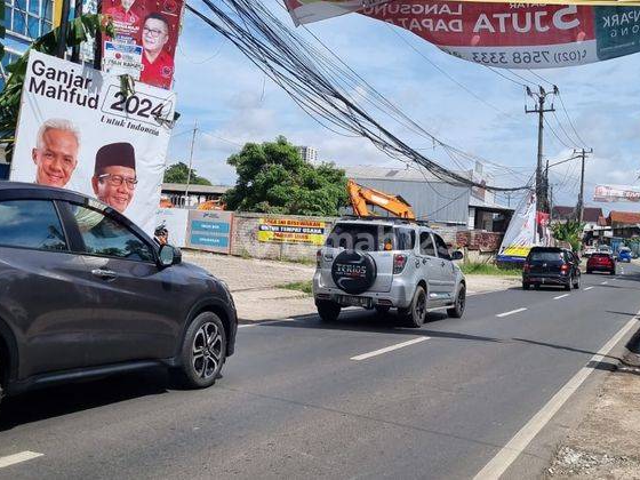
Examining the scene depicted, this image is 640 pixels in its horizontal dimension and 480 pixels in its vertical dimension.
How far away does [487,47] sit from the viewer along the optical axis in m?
9.51

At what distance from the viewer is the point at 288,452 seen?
17.7 ft

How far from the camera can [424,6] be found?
9803 mm

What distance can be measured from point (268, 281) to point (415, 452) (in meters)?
17.5

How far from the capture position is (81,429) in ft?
18.6

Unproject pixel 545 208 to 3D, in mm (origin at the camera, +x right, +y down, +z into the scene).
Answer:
(16913, -2354, 53686)

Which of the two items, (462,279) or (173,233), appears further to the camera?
(173,233)

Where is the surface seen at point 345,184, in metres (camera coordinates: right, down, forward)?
(1.63, -3.50, 45.75)

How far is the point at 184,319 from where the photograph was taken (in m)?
6.77

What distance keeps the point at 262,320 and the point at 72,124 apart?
5.20 meters

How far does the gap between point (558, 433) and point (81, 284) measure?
4217mm

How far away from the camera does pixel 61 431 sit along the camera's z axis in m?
5.58

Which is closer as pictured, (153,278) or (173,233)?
(153,278)

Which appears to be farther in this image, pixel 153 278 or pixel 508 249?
pixel 508 249

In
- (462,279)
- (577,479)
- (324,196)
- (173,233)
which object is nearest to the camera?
(577,479)

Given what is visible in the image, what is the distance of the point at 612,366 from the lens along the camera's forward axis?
10.2m

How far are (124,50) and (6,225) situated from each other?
6178 mm

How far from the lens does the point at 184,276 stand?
270 inches

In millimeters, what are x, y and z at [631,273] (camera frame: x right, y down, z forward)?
(22071, 2392, 50542)

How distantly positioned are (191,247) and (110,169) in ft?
79.4

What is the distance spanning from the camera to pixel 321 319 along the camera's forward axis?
1402 centimetres

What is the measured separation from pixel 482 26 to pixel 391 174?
6104 centimetres

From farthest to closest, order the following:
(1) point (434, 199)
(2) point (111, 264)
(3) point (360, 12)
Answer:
(1) point (434, 199), (3) point (360, 12), (2) point (111, 264)
